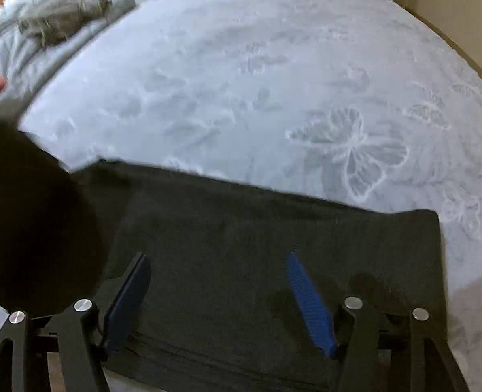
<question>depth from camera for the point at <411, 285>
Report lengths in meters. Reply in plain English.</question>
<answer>That's 0.155 meters.</answer>
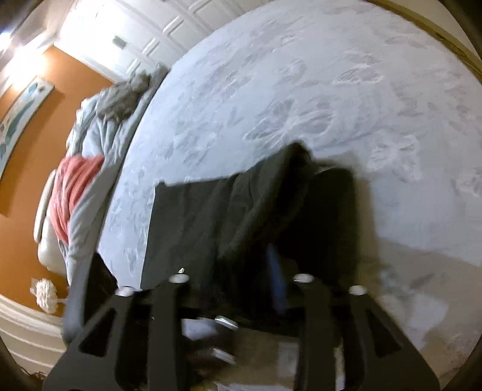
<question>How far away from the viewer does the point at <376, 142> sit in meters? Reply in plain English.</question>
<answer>Roughly 0.162 meters.</answer>
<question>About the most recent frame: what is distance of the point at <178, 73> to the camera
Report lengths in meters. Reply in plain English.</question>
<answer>It's 0.862 meters away.</answer>
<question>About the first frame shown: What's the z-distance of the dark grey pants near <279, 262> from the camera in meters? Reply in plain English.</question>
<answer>0.189 meters or so.</answer>
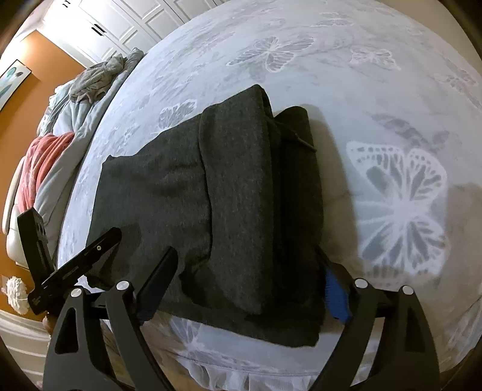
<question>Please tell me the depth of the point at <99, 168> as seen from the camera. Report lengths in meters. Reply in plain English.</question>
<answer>Looks like 0.359 meters.</answer>
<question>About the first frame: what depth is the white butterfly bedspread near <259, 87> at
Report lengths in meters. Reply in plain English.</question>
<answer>The camera is 0.331 meters from the white butterfly bedspread near <259, 87>.</answer>
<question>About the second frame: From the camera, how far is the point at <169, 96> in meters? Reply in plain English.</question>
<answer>Looks like 0.717 meters.</answer>
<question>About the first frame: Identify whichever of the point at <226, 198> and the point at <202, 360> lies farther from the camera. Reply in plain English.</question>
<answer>The point at <226, 198>, I'd say.</answer>
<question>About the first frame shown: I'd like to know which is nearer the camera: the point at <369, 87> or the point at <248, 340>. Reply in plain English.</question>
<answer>I'd say the point at <248, 340>.</answer>
